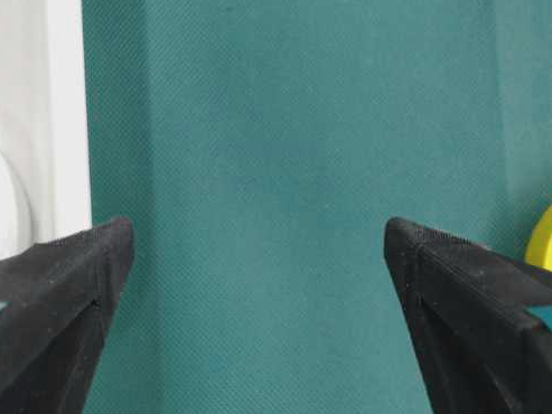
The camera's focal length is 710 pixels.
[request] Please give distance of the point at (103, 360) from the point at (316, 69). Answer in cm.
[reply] around 12.1 cm
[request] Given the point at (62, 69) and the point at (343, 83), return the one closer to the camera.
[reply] the point at (62, 69)
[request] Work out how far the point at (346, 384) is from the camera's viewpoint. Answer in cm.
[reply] around 23.4 cm
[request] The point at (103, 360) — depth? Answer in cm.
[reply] around 23.3 cm
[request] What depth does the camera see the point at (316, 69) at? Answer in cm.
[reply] around 24.3 cm
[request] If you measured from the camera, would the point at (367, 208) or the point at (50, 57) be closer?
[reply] the point at (50, 57)
